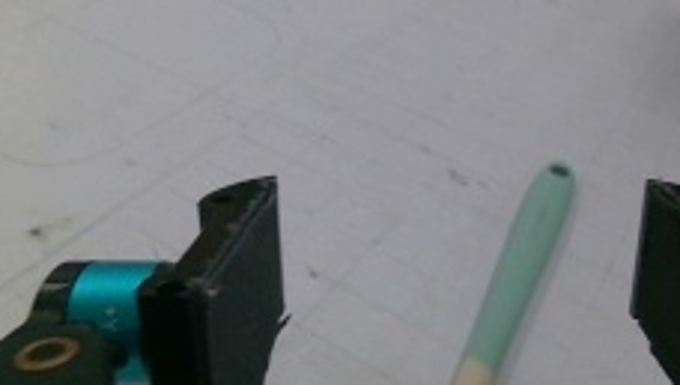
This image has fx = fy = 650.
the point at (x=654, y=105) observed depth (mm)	296
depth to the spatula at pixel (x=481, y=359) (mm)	186
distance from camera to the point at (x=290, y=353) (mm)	186
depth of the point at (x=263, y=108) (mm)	275
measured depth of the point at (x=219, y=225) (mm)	90
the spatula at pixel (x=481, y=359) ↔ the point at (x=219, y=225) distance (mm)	120
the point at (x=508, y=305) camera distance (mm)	201
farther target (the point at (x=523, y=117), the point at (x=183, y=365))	point at (x=523, y=117)
